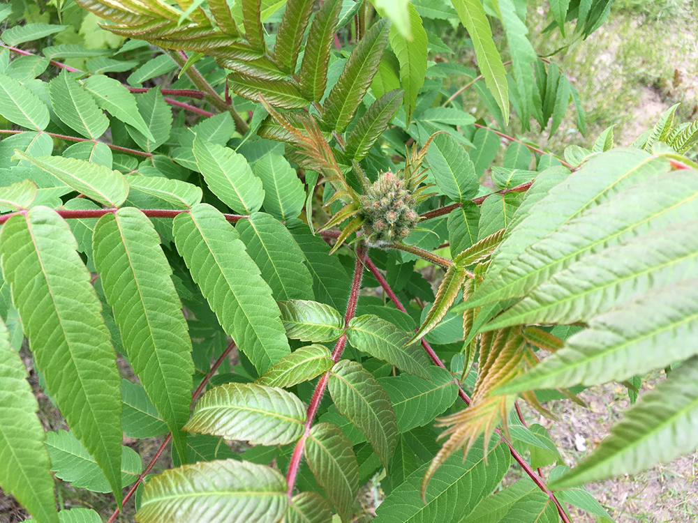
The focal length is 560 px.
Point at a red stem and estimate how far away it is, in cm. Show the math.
Position in the image: (324, 379)
Edge pixels: (288, 498), (366, 249)
Size in pixels = √((366 - 288)² + (498 - 249)²) = 261 px
True size ≈ 10.9 cm
Distance from the camera = focal length × true size / size in pixels = 560 × 10.9 / 261 = 23.4 cm
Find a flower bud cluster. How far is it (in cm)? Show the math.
Position in the image: (387, 210)
Edge pixels: (384, 243), (391, 172)
Size in pixels = √((391 - 384)² + (243 - 172)²) = 71 px
True size ≈ 3.4 cm
Distance from the camera = focal length × true size / size in pixels = 560 × 3.4 / 71 = 26.8 cm
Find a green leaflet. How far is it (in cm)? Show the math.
Position in the image: (147, 314)
Edge pixels: (118, 211), (185, 458)
Size in pixels = √((185 - 118)² + (458 - 211)²) = 256 px
True size ≈ 9.5 cm
Distance from the camera = focal length × true size / size in pixels = 560 × 9.5 / 256 = 20.8 cm
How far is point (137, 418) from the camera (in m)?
0.303
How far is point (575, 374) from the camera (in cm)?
14.2
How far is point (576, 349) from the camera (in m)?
0.143
